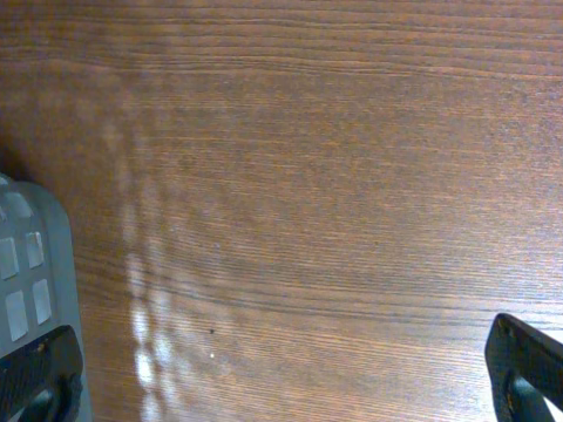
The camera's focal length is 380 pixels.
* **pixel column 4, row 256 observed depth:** 20.8 centimeters
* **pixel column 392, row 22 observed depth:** 23.7 centimeters
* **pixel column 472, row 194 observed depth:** 24.2 centimeters
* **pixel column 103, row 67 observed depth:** 26.7 centimeters
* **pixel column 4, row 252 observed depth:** 20.8 centimeters
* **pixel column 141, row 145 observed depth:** 27.0 centimeters
